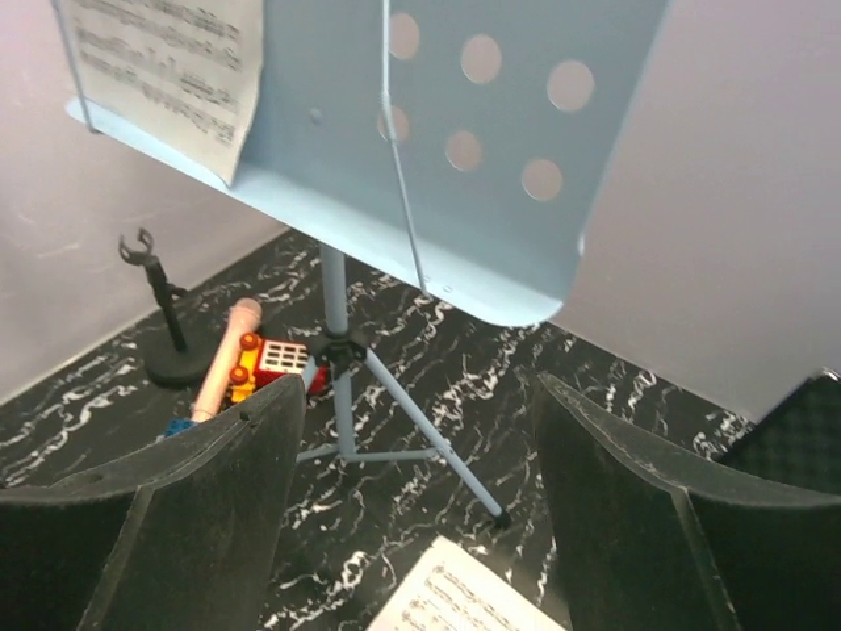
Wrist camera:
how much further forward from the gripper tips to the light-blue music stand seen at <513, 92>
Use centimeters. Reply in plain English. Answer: The light-blue music stand seen at <513, 92> lies ahead of the gripper tips, along the gripper axis, by 14.6 cm.
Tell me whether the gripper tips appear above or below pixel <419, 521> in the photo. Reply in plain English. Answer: In the photo, the gripper tips are above pixel <419, 521>.
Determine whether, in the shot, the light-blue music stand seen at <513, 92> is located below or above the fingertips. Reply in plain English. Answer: In the shot, the light-blue music stand seen at <513, 92> is above the fingertips.
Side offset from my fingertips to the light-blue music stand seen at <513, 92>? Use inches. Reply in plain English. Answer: The lateral shift required before the jaws line up with the light-blue music stand seen at <513, 92> is 1.7 in to the right.
